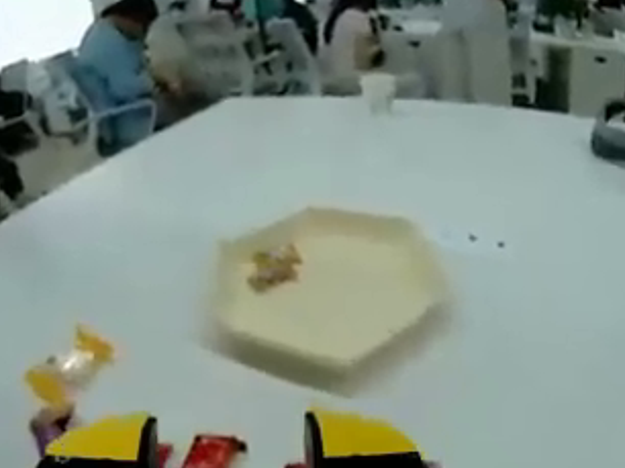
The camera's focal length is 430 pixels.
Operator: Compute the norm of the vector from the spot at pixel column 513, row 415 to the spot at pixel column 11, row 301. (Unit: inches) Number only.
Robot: 19.8
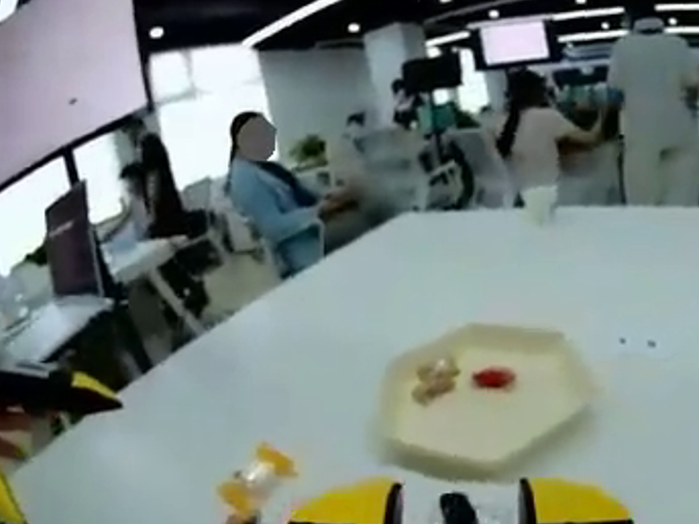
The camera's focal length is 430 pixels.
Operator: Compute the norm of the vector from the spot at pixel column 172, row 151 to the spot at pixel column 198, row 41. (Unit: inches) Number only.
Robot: 58.0
